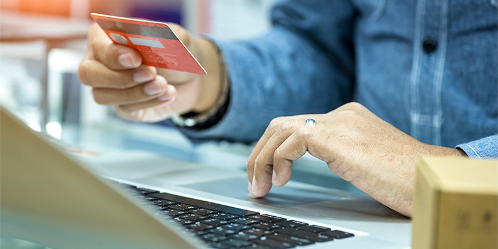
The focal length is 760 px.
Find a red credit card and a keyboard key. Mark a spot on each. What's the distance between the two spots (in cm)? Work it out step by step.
Red credit card: at (150, 42), depth ≈ 54.5 cm
Keyboard key: at (204, 205), depth ≈ 48.0 cm
Difference in the image plane ≈ 11.9 cm
Depth difference = 54.5 - 48.0 = 6.5 cm
Distance = √(difference in the image plane² + depth difference²) = √(11.9² + 6.5²) = 13.6 cm
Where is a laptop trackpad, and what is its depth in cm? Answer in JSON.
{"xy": [270, 198], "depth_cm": 52.1}
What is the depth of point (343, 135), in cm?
47.9
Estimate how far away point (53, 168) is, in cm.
33.9
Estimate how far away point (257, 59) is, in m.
0.784
